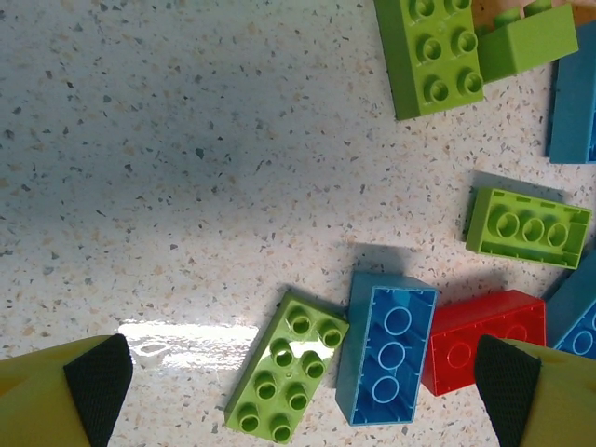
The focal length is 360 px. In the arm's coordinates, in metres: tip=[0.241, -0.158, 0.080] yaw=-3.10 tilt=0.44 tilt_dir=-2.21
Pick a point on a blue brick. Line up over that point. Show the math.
Blue brick: pixel (572, 306)
Where the gripper would land: (258, 279)
Error right in the picture ~ 0.161 m
Error up in the picture ~ -0.023 m
Picture right, in the arm's axes = (cos(yaw), sin(yaw)) = (cos(-3.10), sin(-3.10)) = (-0.999, -0.042)
Picture up, in the arm's axes = (-sin(yaw), cos(yaw)) = (0.042, -0.999)
Move = error right * picture right + error up * picture up = 0.161 * (-0.999, -0.042) + (-0.023) * (0.042, -0.999) = (-0.162, 0.016) m
New position = tip + move = (0.241, -0.158) + (-0.162, 0.016) = (0.079, -0.142) m
Distance to move = sqrt((-0.162)**2 + 0.016**2) = 0.163 m
Lined up already (within 0.02 m)? 0.163 >= 0.02, so no
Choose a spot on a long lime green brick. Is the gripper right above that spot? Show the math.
Long lime green brick: pixel (286, 368)
Where the gripper would land: (258, 279)
Error right in the picture ~ 0.009 m
Error up in the picture ~ -0.036 m
Picture right, in the arm's axes = (cos(yaw), sin(yaw)) = (cos(-3.10), sin(-3.10)) = (-0.999, -0.042)
Picture up, in the arm's axes = (-sin(yaw), cos(yaw)) = (0.042, -0.999)
Move = error right * picture right + error up * picture up = 0.009 * (-0.999, -0.042) + (-0.036) * (0.042, -0.999) = (-0.011, 0.036) m
New position = tip + move = (0.241, -0.158) + (-0.011, 0.036) = (0.230, -0.122) m
Distance to move = sqrt((-0.011)**2 + 0.036**2) = 0.038 m
Lined up (within 0.02 m)? 0.038 >= 0.02, so no
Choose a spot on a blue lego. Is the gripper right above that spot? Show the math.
Blue lego: pixel (392, 306)
Where the gripper would land: (258, 279)
Error right in the picture ~ 0.054 m
Error up in the picture ~ -0.010 m
Picture right, in the arm's axes = (cos(yaw), sin(yaw)) = (cos(-3.10), sin(-3.10)) = (-0.999, -0.042)
Picture up, in the arm's axes = (-sin(yaw), cos(yaw)) = (0.042, -0.999)
Move = error right * picture right + error up * picture up = 0.054 * (-0.999, -0.042) + (-0.010) * (0.042, -0.999) = (-0.054, 0.008) m
New position = tip + move = (0.241, -0.158) + (-0.054, 0.008) = (0.187, -0.150) m
Distance to move = sqrt((-0.054)**2 + 0.008**2) = 0.055 m
Lined up (within 0.02 m)? 0.055 >= 0.02, so no
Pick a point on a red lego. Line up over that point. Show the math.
Red lego: pixel (512, 314)
Where the gripper would land: (258, 279)
Error right in the picture ~ 0.117 m
Error up in the picture ~ -0.020 m
Picture right, in the arm's axes = (cos(yaw), sin(yaw)) = (cos(-3.10), sin(-3.10)) = (-0.999, -0.042)
Picture up, in the arm's axes = (-sin(yaw), cos(yaw)) = (0.042, -0.999)
Move = error right * picture right + error up * picture up = 0.117 * (-0.999, -0.042) + (-0.020) * (0.042, -0.999) = (-0.118, 0.015) m
New position = tip + move = (0.241, -0.158) + (-0.118, 0.015) = (0.123, -0.143) m
Distance to move = sqrt((-0.118)**2 + 0.015**2) = 0.119 m
Lined up already (within 0.02 m)? 0.119 >= 0.02, so no
